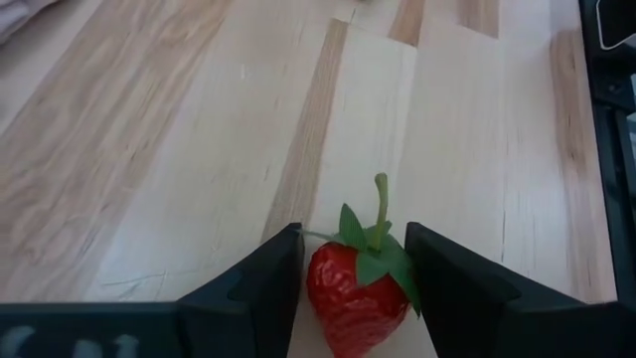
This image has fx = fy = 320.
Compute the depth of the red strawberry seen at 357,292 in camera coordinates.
0.089 m
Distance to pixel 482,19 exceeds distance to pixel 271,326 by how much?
0.088 m
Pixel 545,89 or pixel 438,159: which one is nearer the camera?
Pixel 438,159
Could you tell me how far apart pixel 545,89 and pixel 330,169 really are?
0.115 m
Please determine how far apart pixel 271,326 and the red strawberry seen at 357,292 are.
0.027 m
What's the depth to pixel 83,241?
0.095 m
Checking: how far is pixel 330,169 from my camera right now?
0.118 m
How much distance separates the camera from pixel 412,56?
0.143 m
